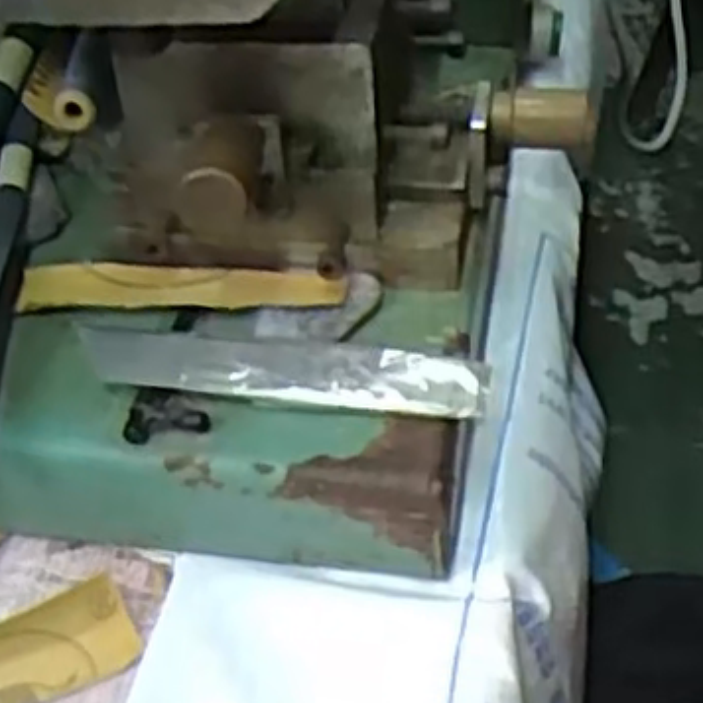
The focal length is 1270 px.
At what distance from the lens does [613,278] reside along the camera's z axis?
1551mm

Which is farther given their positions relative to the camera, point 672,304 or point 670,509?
point 672,304

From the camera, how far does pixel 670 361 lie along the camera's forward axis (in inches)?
57.32

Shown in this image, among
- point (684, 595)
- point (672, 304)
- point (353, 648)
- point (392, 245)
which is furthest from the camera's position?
point (672, 304)

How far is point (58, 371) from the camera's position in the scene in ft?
1.18

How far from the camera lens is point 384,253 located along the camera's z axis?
0.37 m

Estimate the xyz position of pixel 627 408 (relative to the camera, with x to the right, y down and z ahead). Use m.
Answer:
(0.299, 0.062, 1.392)

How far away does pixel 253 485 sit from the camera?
335mm

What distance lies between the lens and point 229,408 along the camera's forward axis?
0.34 metres

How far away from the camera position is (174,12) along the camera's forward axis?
29.5cm

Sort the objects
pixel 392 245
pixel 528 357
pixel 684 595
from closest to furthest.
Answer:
pixel 392 245, pixel 528 357, pixel 684 595

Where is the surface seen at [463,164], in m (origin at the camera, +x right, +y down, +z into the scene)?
(0.033, -0.055, 0.377)

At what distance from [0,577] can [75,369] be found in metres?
0.07

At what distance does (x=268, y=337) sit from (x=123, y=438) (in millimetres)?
50

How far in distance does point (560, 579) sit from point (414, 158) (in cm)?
12.9

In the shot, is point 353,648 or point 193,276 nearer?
point 353,648

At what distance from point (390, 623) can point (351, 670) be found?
18mm

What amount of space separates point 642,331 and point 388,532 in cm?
120.5

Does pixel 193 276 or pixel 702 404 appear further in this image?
pixel 702 404

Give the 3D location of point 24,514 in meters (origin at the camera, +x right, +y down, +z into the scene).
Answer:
(-0.095, 0.047, 0.362)

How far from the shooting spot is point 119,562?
0.36m

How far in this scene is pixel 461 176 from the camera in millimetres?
374

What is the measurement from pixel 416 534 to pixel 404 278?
3.18 inches
